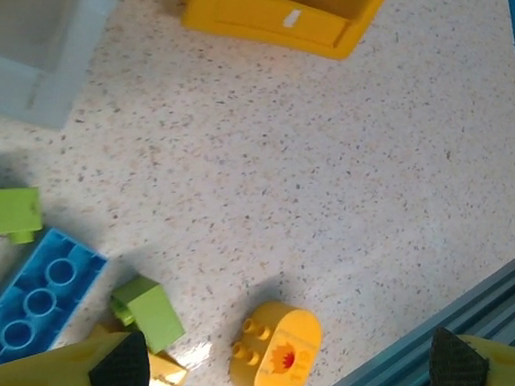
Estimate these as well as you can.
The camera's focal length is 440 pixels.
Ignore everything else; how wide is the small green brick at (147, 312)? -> 2.3 cm
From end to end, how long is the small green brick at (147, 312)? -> 4.0 cm
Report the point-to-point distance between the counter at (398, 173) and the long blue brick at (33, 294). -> 28.3 cm
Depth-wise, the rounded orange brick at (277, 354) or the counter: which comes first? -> the rounded orange brick
